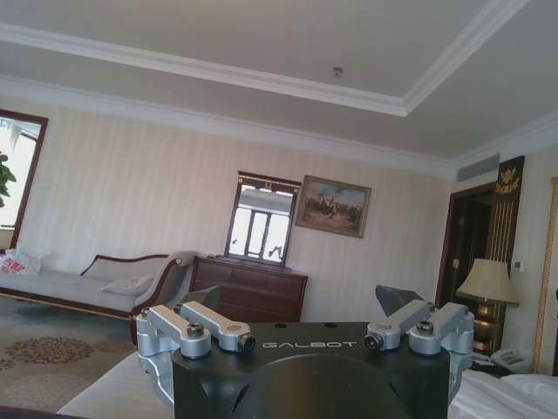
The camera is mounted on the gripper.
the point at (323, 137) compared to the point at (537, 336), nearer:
The point at (537, 336).
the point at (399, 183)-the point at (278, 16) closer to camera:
The point at (278, 16).
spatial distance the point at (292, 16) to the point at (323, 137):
186 centimetres.
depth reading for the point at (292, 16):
221 centimetres.
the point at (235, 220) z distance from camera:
387 centimetres.
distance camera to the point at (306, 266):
386 centimetres.
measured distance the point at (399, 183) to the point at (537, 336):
204 centimetres.
